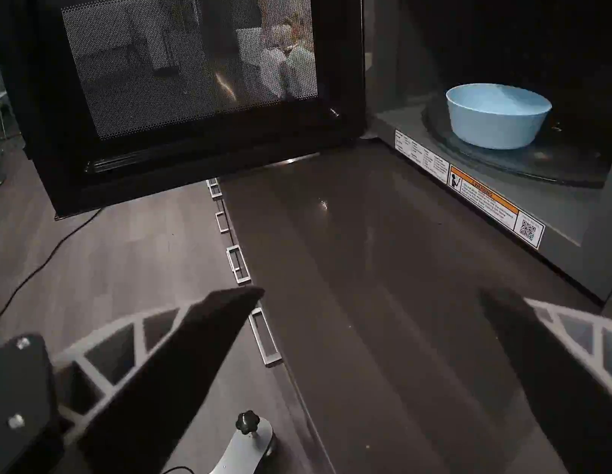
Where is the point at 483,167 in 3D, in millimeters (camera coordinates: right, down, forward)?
(189, -73, 366)

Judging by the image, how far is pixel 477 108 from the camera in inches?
16.29

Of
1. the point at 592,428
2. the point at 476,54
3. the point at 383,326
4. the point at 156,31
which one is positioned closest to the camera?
the point at 592,428

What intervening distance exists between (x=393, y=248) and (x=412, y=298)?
2.58 inches

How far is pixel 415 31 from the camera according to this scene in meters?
0.468

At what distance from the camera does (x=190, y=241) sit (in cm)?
184.8

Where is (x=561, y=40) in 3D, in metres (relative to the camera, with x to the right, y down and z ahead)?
(0.422, -0.326, 0.501)

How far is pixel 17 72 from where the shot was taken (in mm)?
340

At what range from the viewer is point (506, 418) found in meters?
0.214

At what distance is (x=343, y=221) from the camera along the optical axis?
0.396m

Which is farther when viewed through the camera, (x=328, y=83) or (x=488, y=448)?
(x=328, y=83)

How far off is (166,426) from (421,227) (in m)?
0.327

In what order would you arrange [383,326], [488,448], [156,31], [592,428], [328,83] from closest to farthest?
[592,428] < [488,448] < [383,326] < [156,31] < [328,83]

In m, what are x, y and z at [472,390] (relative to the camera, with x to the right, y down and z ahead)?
(0.108, 0.105, 0.232)

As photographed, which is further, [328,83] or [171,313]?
[328,83]

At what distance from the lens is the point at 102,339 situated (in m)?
0.080

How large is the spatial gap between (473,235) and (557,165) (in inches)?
4.97

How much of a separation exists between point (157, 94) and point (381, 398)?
39.5 centimetres

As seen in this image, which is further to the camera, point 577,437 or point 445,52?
point 445,52

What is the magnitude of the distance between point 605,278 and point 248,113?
1.412ft

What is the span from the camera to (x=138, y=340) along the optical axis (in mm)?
82

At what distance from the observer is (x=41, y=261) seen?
183.9 centimetres

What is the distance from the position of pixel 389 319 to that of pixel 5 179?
3.405 metres
